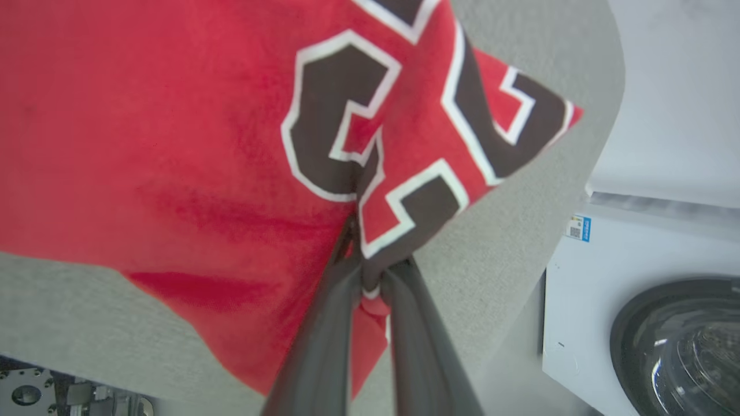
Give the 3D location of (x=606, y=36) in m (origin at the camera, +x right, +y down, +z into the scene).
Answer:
(0.245, -0.172, 0.278)

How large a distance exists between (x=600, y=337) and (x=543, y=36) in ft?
2.841

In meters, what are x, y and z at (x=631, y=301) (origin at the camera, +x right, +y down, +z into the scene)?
(0.660, 0.247, 0.677)

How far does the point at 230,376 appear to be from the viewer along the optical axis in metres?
0.162

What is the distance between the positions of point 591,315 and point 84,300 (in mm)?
1019

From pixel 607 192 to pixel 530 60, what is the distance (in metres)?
0.799

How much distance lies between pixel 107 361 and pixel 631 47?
708 mm

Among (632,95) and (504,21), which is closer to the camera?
(504,21)

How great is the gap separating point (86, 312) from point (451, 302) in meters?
0.233

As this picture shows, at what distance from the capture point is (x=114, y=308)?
0.131m

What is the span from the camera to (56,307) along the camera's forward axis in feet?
0.399

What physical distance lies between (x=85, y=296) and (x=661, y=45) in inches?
27.65

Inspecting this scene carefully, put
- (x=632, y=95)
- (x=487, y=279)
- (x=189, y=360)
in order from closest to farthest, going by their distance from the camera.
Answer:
(x=189, y=360) → (x=487, y=279) → (x=632, y=95)

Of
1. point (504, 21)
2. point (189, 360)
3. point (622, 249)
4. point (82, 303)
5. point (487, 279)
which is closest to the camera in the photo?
point (82, 303)

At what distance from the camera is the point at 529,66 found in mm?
220

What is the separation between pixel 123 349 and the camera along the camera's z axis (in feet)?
0.451

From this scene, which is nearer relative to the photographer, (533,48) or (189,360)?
(189,360)

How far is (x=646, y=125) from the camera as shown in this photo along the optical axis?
53.5cm

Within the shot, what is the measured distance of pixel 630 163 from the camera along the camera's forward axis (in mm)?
641

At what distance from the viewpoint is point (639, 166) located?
63.2 centimetres

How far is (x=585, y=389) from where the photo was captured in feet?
2.605

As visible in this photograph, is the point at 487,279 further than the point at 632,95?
No

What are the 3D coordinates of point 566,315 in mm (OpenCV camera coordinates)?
(583, 329, 809)
